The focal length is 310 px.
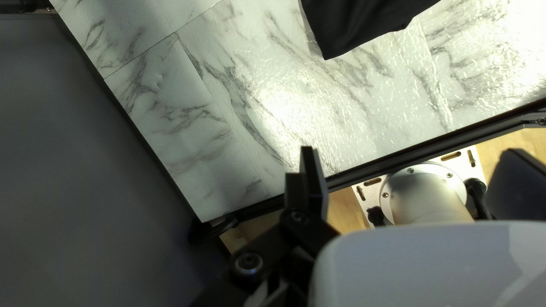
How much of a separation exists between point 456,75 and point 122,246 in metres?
0.535

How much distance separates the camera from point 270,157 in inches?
20.23

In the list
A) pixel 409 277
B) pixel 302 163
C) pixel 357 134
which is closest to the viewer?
pixel 409 277

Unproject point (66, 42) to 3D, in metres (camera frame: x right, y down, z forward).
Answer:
(-0.337, -0.192, 0.498)

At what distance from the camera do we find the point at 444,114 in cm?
43.2

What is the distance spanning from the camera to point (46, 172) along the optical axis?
40.7 cm

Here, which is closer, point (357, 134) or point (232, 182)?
point (357, 134)

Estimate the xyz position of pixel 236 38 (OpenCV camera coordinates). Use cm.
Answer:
(-5.5, -17.6, 44.3)

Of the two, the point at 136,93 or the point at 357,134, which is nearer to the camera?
the point at 357,134

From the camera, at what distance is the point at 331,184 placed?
1.654 ft

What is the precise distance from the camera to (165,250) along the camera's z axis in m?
0.536

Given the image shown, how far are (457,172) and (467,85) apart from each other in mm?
133

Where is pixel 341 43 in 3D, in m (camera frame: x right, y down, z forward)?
(0.091, -0.160, 0.416)

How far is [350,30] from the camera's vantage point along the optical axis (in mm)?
404

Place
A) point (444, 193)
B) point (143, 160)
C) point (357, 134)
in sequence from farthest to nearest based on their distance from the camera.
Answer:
point (143, 160) > point (357, 134) > point (444, 193)

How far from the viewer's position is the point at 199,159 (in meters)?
0.542

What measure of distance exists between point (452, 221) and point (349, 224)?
214 millimetres

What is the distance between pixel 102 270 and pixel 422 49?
1.731ft

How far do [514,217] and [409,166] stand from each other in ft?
1.167

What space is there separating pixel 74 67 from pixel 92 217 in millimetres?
246

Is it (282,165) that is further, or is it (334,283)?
(282,165)

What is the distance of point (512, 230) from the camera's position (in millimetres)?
76

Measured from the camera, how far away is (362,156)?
1.581ft
